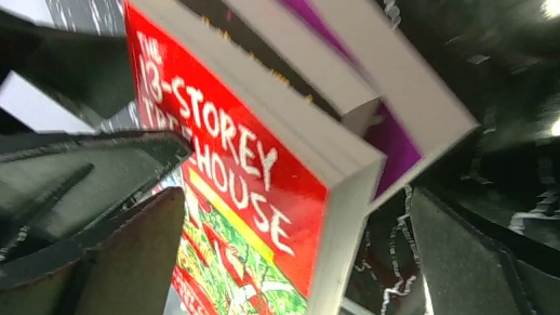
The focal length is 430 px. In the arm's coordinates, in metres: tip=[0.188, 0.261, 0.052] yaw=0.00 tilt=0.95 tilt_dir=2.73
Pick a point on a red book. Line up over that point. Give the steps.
Red book: at (279, 184)
Where the gripper would land: (296, 198)
Offset right in the image ≈ 0.014 m (measured parallel to the ground, though from here the point appears left of the landing spot)
Offset up in the image ≈ 0.023 m
Image right, in the arm's axes = (cos(yaw), sin(yaw)) = (cos(0.00), sin(0.00)) = (1.000, 0.000)
Image up, in the arm's axes = (-sin(yaw), cos(yaw)) = (0.000, 1.000)
Move = offset right × image right + offset up × image up = 0.014 × (1.000, 0.000) + 0.023 × (0.000, 1.000) = (0.014, 0.023) m
New position = tip + move = (0.188, 0.261) + (0.014, 0.023) = (0.202, 0.284) m
Length of the move = √(0.014² + 0.023²) = 0.027 m
Lined up before the move (within 0.02 m)? 0.027 ≥ 0.02, so no
